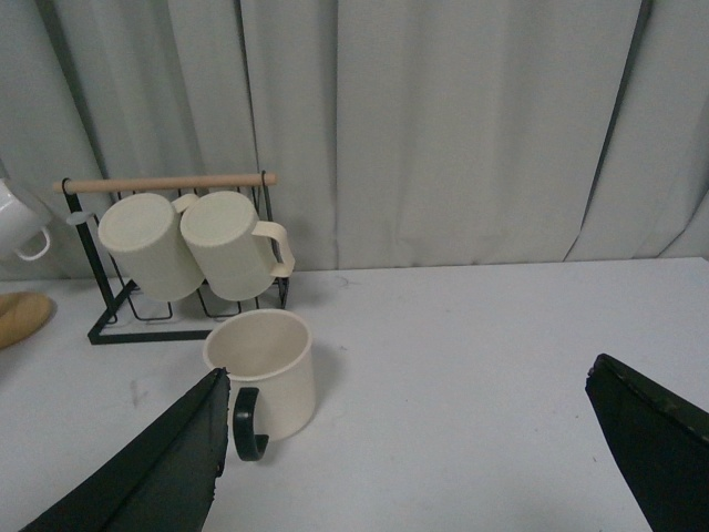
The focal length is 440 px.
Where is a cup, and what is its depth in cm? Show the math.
Position in the image: (261, 346)
Opposite edges: (245, 313), (289, 434)
Apparent size = √((289 − 245)² + (434 − 313)²) = 129 px
Physical size ≈ 11.8 cm
Depth = focal length × physical size / apparent size = 440 × 11.8 / 129 = 40.2 cm
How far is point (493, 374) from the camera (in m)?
0.463
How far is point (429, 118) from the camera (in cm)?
51.1
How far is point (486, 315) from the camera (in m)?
0.550
